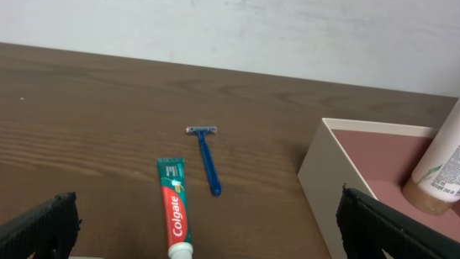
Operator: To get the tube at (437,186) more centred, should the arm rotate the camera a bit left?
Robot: No.
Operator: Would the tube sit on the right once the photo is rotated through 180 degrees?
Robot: No.
